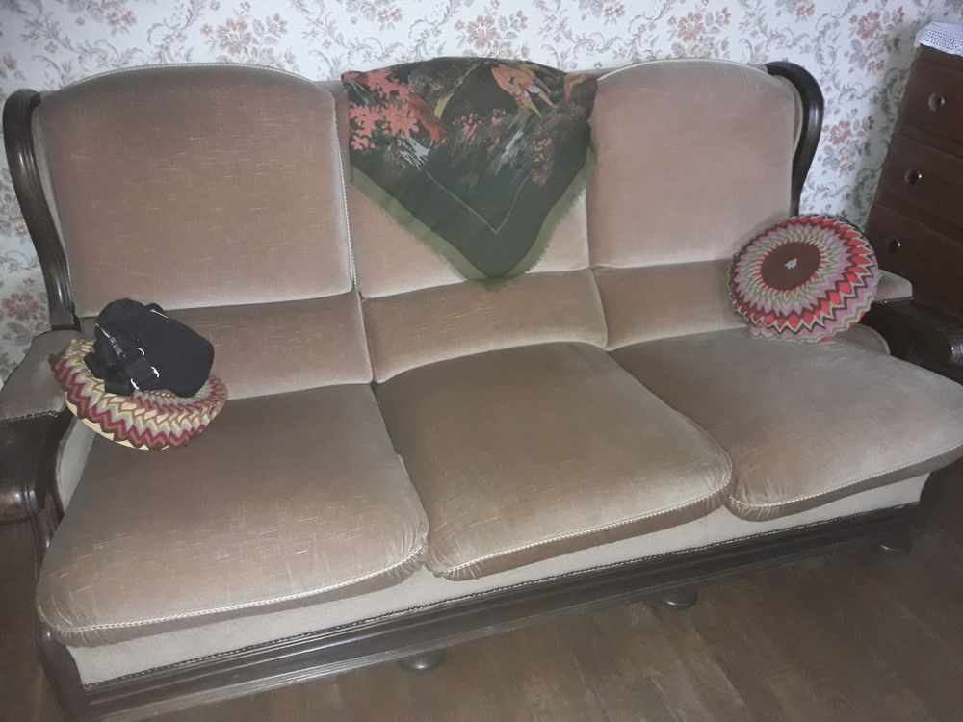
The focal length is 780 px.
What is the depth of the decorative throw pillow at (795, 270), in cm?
192.1
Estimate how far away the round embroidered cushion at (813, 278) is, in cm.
192.1
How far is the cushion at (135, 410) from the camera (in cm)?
145.1
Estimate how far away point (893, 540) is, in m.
1.701
